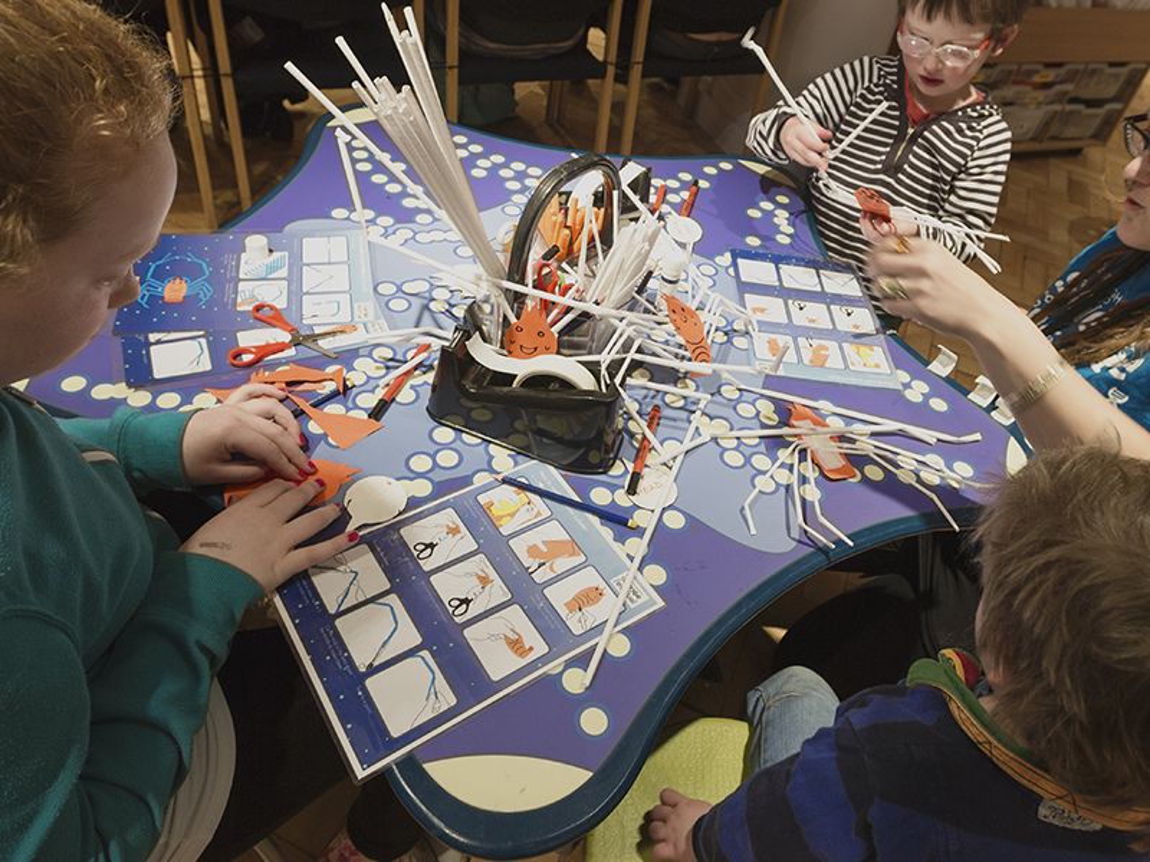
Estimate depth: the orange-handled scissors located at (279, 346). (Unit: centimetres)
109.5
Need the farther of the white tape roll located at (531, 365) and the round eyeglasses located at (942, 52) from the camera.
round eyeglasses
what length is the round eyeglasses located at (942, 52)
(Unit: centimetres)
10.7
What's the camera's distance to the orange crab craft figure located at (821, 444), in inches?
43.5
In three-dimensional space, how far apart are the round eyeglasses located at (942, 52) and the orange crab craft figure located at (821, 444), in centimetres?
63.7
